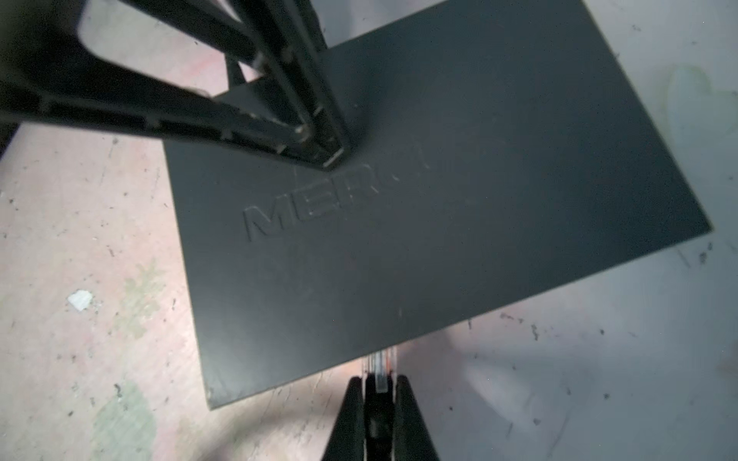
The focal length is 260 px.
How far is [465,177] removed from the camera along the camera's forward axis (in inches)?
3.79

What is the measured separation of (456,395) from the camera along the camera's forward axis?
4.25 inches

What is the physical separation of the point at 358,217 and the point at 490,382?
83 mm

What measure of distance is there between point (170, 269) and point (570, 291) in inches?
7.02

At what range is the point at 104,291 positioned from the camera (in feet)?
0.406

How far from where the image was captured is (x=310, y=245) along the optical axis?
0.308ft

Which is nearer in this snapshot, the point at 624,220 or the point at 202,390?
the point at 624,220

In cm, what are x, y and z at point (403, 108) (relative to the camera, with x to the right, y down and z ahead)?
(1.1, -4.8, 10.0)

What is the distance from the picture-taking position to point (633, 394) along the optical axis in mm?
104

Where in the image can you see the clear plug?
[383,365]

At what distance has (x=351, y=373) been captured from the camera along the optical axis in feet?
0.366

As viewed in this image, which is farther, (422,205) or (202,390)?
(202,390)

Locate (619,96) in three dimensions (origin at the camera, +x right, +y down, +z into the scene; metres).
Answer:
(0.090, -0.050, 0.096)

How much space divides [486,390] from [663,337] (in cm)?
7.4

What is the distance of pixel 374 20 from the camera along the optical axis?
0.126 metres

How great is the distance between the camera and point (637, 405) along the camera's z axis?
4.06 inches

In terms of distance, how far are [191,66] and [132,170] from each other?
56mm
